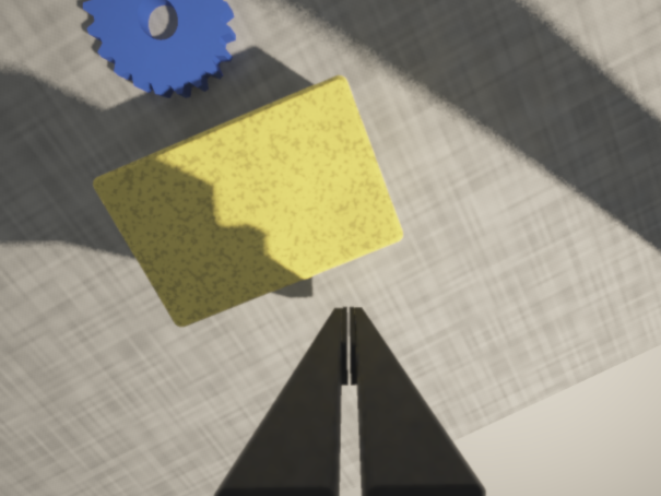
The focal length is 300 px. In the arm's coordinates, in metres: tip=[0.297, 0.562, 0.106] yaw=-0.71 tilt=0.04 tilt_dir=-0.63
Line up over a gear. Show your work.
Gear: at (132, 35)
Spot straight below the gripper: (346, 301)
Gap right in the image ≈ -0.086 m
Gap up in the image ≈ 0.124 m
Image right, in the arm's axes = (cos(yaw), sin(yaw)) = (cos(-0.71), sin(-0.71)) = (0.758, -0.652)
Image up, in the arm's axes = (-sin(yaw), cos(yaw)) = (0.652, 0.758)
Move = gap right × image right + gap up × image up = -0.086 × (0.758, -0.652) + 0.124 × (0.652, 0.758) = (0.016, 0.150) m
Goal = tip + move = (0.297, 0.562) + (0.016, 0.150) = (0.313, 0.712) m
Length of the move = √(0.016² + 0.150²) = 0.151 m
Lined up before the move (within 0.02 m)? 0.151 ≥ 0.02, so no
